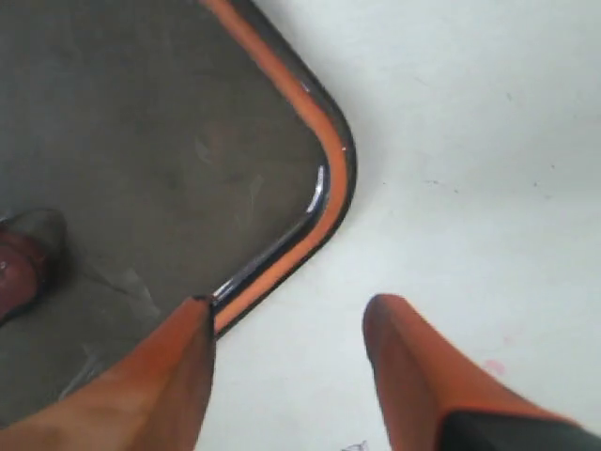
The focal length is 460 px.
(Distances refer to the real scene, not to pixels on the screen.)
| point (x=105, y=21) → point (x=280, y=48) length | 5.5 cm |
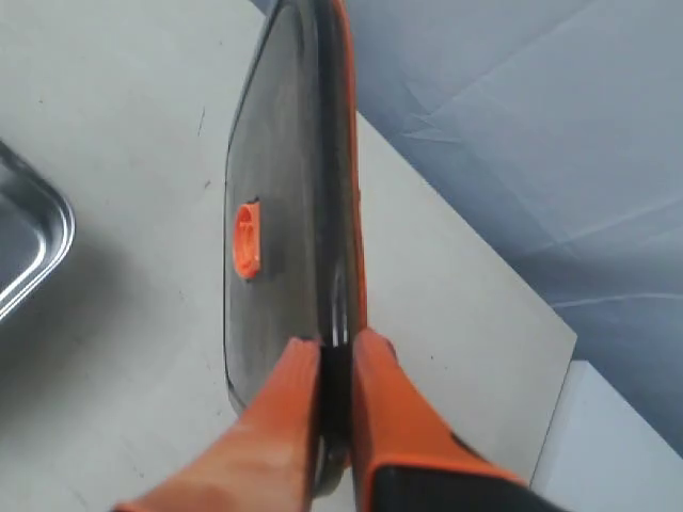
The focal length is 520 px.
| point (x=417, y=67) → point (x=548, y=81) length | 13.6 cm |
